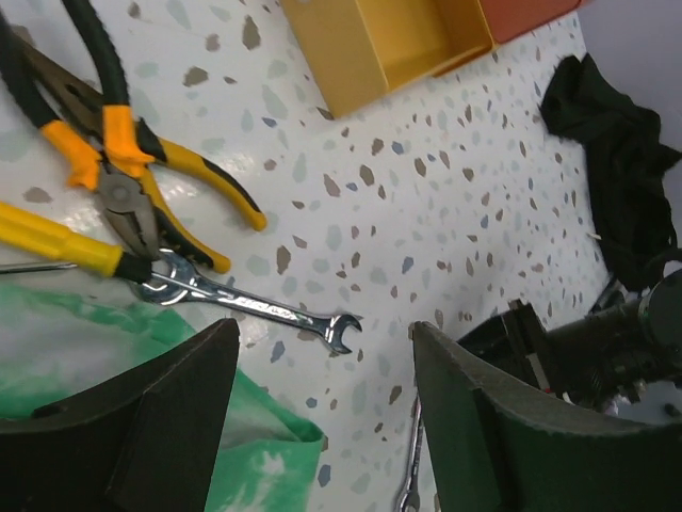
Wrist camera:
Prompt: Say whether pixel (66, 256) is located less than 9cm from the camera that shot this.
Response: No.

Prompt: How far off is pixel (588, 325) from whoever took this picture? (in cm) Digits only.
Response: 30.1

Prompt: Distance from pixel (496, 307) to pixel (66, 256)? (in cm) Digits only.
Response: 40.7

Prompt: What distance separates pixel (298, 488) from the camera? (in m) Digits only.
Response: 0.255

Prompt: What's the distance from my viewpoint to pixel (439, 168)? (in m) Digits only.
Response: 0.420

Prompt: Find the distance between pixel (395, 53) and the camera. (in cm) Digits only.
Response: 38.4

